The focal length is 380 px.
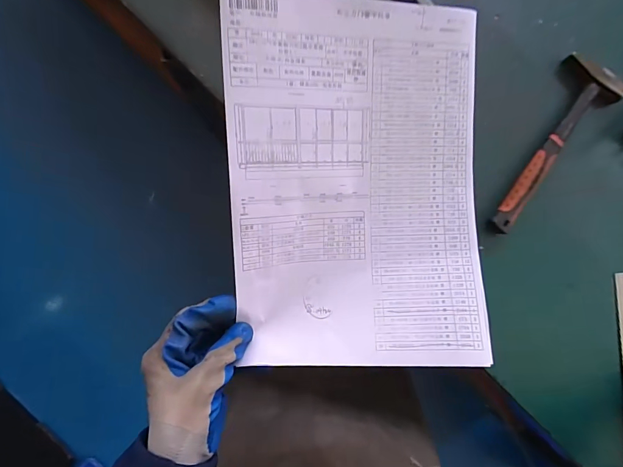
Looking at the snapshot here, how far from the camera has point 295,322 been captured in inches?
12.74

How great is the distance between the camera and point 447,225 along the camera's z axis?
0.329 metres

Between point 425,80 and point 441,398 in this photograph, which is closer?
point 425,80

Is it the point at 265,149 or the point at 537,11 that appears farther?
the point at 537,11

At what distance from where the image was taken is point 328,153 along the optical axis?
30.9cm

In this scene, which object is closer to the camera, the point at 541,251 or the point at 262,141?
the point at 262,141

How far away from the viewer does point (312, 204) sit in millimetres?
315

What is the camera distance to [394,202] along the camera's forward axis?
330 millimetres

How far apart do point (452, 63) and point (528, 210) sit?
39.2 centimetres

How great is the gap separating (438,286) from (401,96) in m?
0.162

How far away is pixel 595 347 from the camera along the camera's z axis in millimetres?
529

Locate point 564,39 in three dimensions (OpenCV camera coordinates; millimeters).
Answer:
(332, -254, 495)

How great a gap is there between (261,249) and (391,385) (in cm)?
44.1

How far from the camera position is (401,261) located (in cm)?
32.8

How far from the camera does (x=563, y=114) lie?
49.0cm

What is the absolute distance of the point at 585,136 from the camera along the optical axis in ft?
1.744

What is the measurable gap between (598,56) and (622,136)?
0.119 meters

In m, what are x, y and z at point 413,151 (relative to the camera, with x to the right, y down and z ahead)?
(0.088, -0.071, 0.326)

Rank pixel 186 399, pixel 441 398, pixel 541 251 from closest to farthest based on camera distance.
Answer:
pixel 186 399 → pixel 541 251 → pixel 441 398

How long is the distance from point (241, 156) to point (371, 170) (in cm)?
11.1

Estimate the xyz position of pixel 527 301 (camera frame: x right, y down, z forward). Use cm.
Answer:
(35.9, 11.4, 61.9)

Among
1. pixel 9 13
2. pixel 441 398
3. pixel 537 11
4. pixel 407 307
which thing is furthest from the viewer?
pixel 9 13

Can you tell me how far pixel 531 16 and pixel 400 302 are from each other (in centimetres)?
44.4
